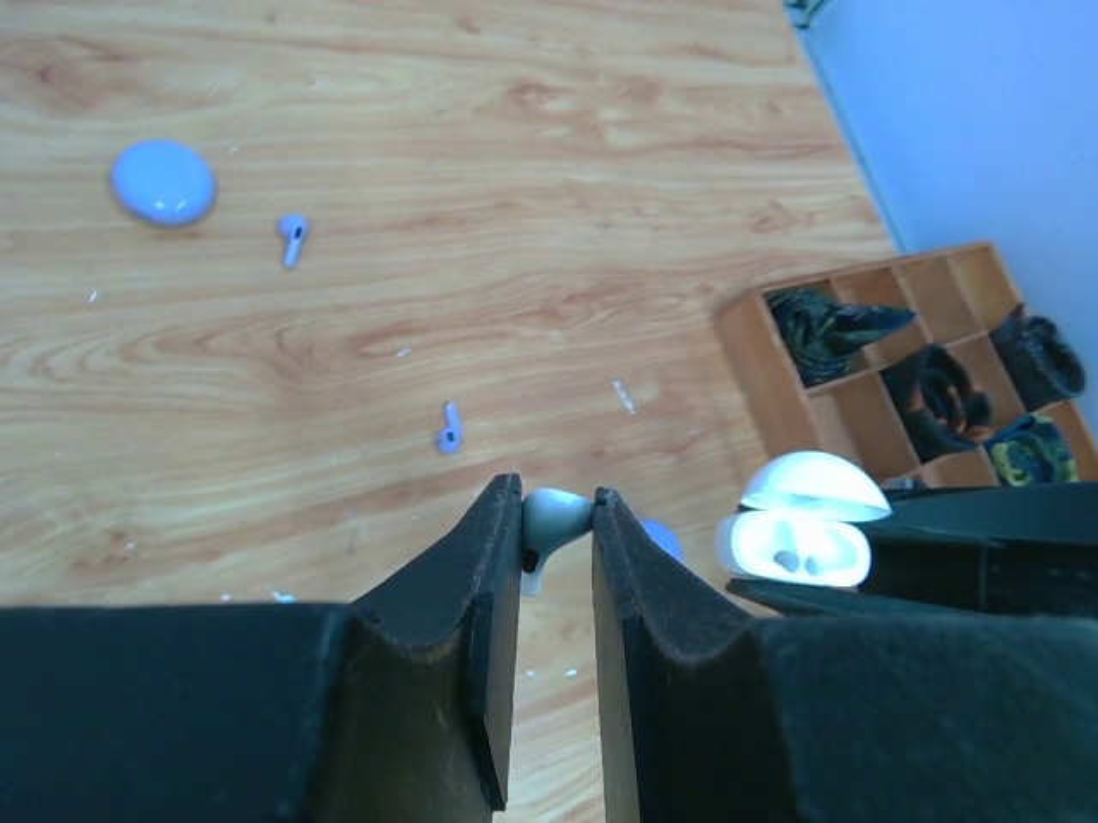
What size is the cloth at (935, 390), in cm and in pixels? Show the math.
Physical size ≈ 8.5 cm
Endpoints: (916, 352), (964, 449)
Size in the image = √((964 - 916)² + (449 - 352)²) = 108 px
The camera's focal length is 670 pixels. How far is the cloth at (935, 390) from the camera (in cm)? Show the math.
Distance from the camera = focal length · physical size / size in the image = 670 · 8.5 / 108 = 52.7 cm
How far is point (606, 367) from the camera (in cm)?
47.7
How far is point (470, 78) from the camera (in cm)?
51.0
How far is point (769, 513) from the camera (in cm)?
21.0
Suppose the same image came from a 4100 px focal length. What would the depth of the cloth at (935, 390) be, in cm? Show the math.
Distance from the camera = focal length · physical size / size in the image = 4100 · 8.5 / 108 = 322.7 cm
